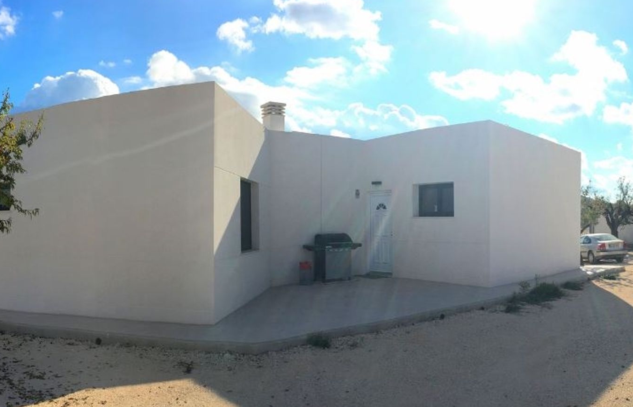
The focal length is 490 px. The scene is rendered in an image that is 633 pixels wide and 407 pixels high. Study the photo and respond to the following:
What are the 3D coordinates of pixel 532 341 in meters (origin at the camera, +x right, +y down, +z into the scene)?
(3.07, 2.00, 7.39)

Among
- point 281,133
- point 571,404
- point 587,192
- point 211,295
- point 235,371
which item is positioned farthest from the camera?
point 587,192

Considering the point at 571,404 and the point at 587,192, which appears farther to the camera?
the point at 587,192

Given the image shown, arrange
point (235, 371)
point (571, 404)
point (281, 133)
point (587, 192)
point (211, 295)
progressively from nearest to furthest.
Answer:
point (571, 404)
point (235, 371)
point (211, 295)
point (281, 133)
point (587, 192)

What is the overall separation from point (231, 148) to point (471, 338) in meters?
4.92

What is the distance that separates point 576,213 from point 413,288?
25.9 feet

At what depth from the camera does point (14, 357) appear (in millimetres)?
6228

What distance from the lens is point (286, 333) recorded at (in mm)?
7087

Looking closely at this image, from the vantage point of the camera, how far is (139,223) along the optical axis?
25.5ft

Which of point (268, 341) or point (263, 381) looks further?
point (268, 341)

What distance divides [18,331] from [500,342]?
7403mm

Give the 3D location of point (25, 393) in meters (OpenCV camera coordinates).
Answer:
(-3.09, 2.02, 4.91)

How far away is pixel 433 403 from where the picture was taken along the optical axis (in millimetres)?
4908

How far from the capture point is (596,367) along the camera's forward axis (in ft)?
20.2

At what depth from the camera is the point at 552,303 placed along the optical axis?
10402mm

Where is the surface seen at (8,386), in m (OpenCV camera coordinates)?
(-3.39, 2.02, 5.08)

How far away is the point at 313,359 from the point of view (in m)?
6.33

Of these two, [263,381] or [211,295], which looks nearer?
[263,381]

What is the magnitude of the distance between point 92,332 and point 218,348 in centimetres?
204

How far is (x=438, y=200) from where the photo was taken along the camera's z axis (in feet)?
41.4

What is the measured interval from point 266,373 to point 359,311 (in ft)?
10.3

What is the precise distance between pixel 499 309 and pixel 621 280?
700 centimetres

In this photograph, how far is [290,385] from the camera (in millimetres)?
5368
